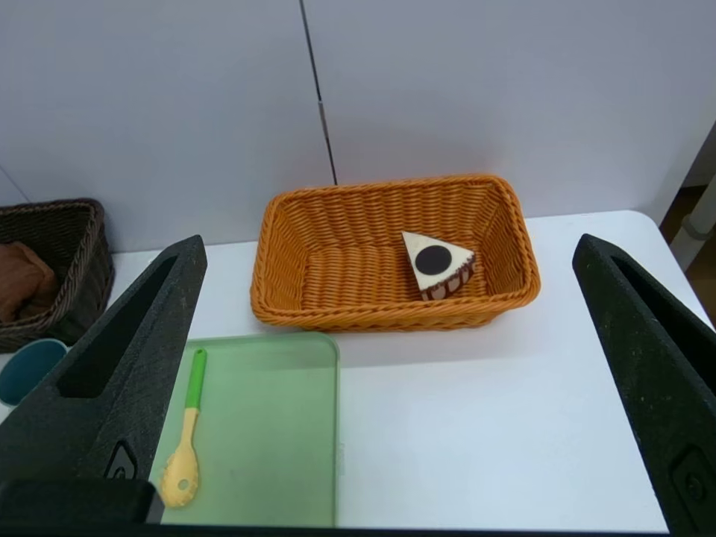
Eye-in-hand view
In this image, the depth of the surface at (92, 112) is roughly 523 mm.
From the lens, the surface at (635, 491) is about 429 mm away.
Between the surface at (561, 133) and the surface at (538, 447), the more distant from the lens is the surface at (561, 133).
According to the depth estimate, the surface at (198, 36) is 461 mm from the camera.
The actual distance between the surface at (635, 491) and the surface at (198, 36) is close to 580 mm.
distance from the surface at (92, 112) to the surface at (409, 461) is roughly 498 mm
